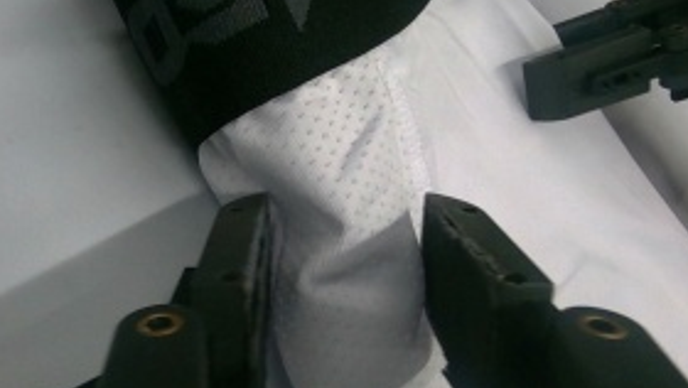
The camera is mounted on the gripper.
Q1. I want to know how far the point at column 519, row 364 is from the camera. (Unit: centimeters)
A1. around 7.1 centimeters

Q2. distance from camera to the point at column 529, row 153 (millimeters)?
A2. around 201 millimeters

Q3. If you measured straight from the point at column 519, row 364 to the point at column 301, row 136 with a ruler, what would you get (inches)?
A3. around 1.8 inches

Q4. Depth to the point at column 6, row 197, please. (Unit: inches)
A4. around 3.3 inches

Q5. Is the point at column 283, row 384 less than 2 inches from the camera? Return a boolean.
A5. false

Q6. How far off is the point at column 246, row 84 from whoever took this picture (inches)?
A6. around 3.8 inches

